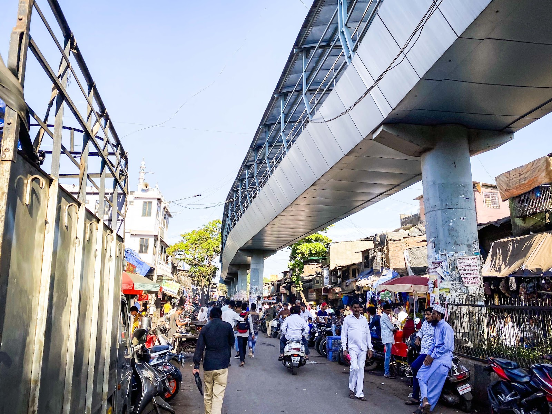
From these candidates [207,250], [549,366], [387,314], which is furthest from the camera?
[207,250]

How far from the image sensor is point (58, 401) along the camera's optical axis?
249 centimetres

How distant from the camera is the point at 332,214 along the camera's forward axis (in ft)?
59.6

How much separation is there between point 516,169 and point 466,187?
7.39 metres

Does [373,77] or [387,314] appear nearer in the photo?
[373,77]

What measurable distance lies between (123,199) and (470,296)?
6641mm

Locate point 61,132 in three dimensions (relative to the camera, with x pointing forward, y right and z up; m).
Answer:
(2.54, -1.33, 0.47)

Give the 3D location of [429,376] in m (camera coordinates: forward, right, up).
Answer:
(6.41, 2.40, -2.67)

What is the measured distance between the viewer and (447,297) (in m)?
8.03

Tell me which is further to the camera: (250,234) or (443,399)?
(250,234)

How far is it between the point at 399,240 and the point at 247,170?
32.1 feet

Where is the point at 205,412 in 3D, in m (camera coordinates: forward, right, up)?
(5.66, -0.97, -2.85)

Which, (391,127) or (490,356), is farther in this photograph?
(391,127)

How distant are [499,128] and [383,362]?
6193 mm

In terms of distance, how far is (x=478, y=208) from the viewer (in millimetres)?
27781

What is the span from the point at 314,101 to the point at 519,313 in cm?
987

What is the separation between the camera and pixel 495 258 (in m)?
13.8

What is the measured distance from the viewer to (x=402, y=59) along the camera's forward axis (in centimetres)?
696

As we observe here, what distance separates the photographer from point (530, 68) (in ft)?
21.0

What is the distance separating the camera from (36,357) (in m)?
2.12

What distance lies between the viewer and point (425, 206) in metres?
8.77

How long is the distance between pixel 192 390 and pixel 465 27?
312 inches

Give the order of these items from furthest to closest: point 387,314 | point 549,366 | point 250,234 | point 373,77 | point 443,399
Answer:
point 250,234 > point 387,314 > point 373,77 > point 443,399 > point 549,366
